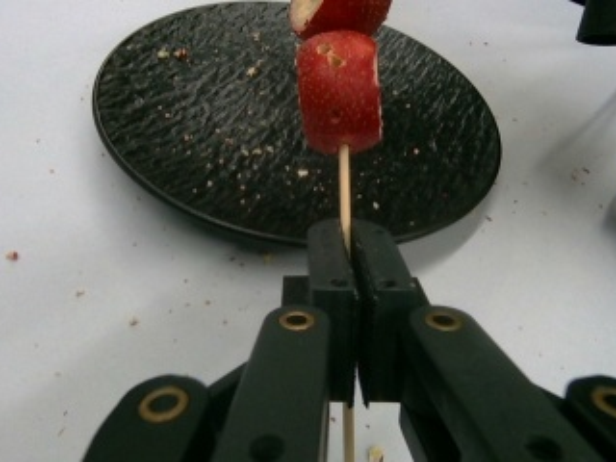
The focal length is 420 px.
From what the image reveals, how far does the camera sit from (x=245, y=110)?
0.733ft

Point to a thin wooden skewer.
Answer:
(341,187)

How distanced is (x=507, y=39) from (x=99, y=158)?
341 millimetres

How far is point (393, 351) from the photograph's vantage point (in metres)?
0.08

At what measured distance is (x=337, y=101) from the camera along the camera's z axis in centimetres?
9.6

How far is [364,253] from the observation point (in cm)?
9.1

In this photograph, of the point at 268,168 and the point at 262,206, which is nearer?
the point at 262,206

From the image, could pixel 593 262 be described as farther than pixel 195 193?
Yes

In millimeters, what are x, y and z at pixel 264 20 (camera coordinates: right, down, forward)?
(-28, -139, 274)

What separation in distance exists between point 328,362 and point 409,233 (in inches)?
4.40

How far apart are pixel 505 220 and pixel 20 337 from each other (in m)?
0.21

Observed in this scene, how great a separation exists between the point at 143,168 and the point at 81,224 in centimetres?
3.6

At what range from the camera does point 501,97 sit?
29.4 cm

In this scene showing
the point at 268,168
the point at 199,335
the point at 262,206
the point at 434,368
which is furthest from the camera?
the point at 268,168

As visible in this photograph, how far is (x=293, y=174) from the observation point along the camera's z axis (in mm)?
196

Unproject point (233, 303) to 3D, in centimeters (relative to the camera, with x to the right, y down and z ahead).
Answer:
(-2.8, 2.8, 16.1)

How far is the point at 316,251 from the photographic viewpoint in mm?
93

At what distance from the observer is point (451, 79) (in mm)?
255
